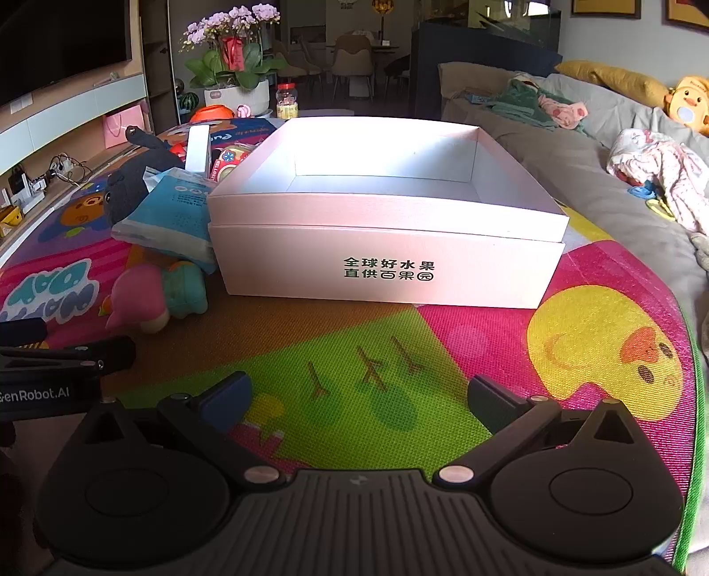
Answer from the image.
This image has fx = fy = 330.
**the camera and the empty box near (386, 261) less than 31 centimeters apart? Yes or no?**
yes

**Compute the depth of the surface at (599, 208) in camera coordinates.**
roughly 53.8 centimeters

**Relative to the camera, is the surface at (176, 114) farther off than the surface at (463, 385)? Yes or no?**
yes

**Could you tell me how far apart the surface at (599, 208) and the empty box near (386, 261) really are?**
roughly 63.0 centimeters

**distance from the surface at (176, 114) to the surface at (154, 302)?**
roughly 301.3 centimeters

